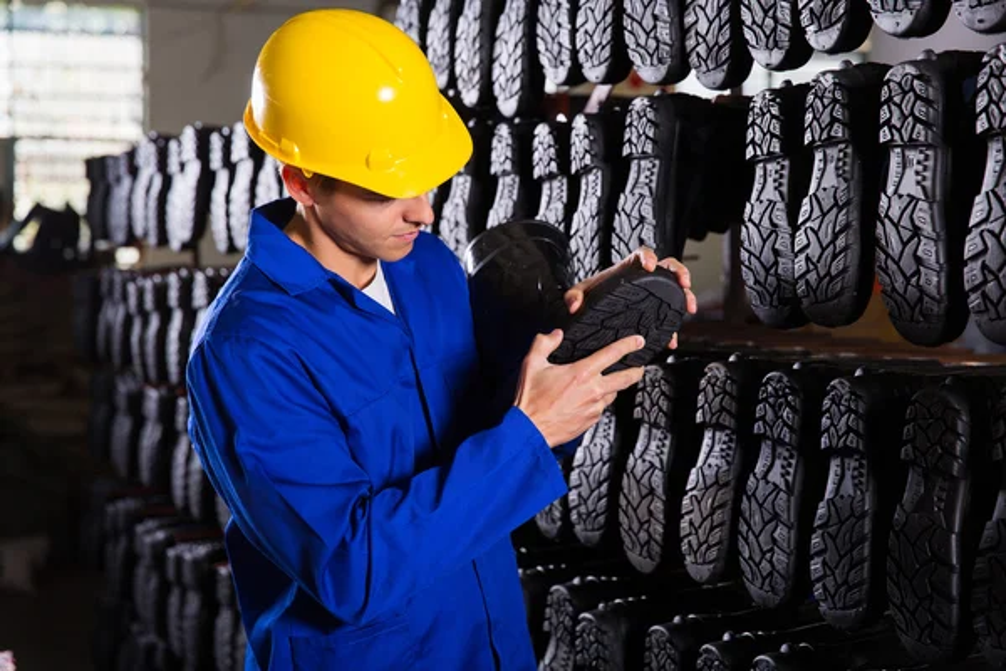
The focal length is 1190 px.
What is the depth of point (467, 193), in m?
2.744
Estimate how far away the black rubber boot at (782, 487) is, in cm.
194.6
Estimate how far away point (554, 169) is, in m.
2.441
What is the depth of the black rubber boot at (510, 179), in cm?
258.8
